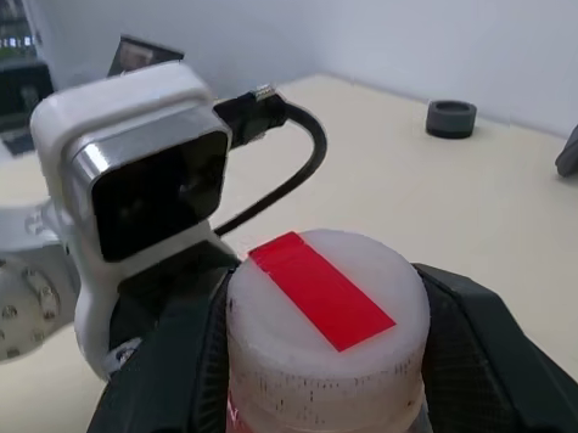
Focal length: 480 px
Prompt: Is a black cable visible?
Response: Yes, a curved black cable.

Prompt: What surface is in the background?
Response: It is a plain, cream-coloured surface like a tabletop.

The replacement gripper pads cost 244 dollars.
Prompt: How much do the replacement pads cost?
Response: 244 dollars

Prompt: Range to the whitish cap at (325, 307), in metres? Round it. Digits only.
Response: 0.09

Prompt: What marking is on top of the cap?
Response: A straight red strip runs across the top of it.

